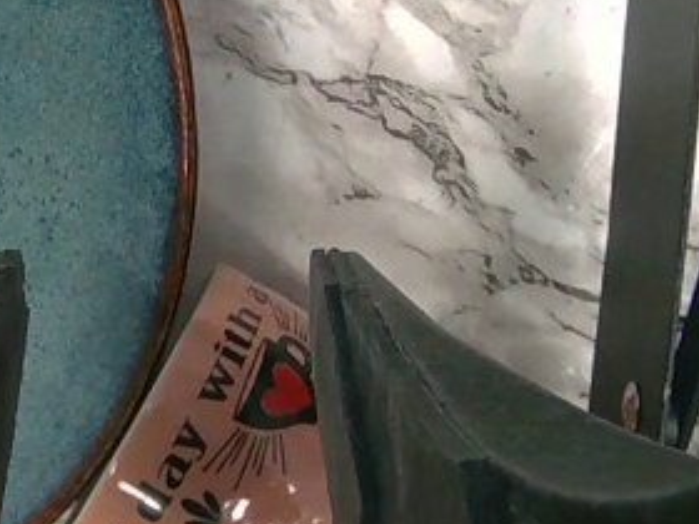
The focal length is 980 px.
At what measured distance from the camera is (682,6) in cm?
15.0

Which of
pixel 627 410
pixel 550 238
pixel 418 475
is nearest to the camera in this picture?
pixel 418 475

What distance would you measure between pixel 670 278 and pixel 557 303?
0.243 ft

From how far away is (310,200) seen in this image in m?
0.225

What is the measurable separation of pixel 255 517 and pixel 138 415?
0.086 feet

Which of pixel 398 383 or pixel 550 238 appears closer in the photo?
pixel 398 383

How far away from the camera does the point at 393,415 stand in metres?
0.094

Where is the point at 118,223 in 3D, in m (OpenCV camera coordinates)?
(-0.042, -0.007, 0.176)

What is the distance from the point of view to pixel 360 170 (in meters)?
0.223

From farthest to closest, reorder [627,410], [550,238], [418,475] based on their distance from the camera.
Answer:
1. [550,238]
2. [627,410]
3. [418,475]

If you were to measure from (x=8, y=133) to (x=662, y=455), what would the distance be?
142 millimetres

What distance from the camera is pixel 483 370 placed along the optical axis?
0.101 meters

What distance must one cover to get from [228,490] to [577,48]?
0.118 metres

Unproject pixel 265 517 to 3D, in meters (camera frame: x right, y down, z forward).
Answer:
(-0.015, 0.043, 0.172)

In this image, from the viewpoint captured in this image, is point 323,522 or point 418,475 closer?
point 418,475

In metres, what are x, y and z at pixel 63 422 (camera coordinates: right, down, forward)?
(-0.054, 0.030, 0.183)

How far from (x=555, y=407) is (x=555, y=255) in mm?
136

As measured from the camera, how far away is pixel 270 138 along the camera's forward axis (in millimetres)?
223

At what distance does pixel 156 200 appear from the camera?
17.0cm

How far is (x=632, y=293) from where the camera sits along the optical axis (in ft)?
0.571

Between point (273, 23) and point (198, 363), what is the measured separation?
0.085 m

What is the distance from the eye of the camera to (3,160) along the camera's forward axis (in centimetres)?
18.4

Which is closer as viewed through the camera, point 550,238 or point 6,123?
point 6,123
